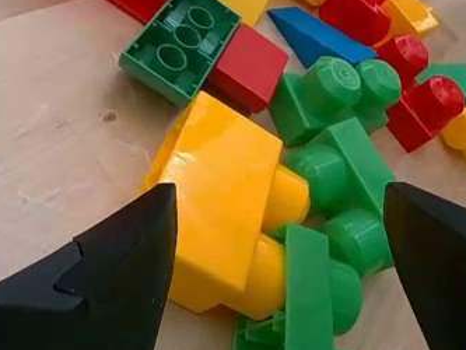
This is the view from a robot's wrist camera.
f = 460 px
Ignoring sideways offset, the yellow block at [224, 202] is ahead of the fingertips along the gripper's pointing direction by 1.4 inches.
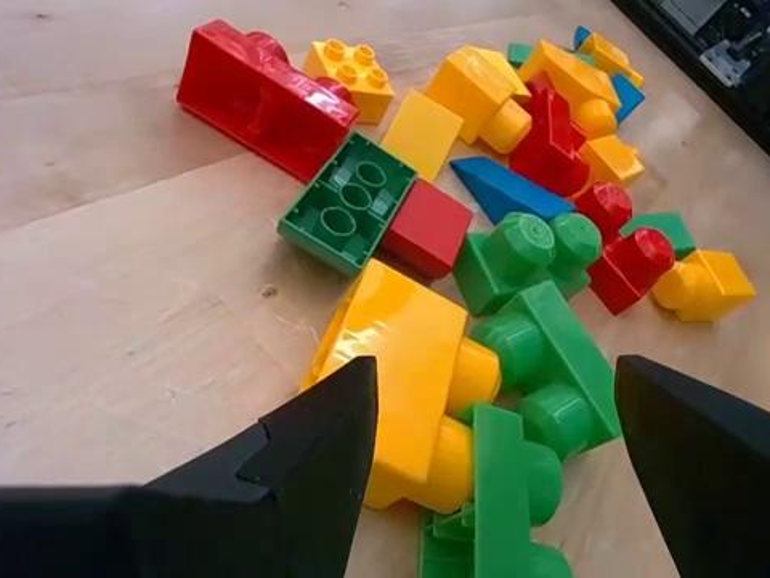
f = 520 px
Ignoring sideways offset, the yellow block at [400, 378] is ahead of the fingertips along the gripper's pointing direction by 1.5 inches.
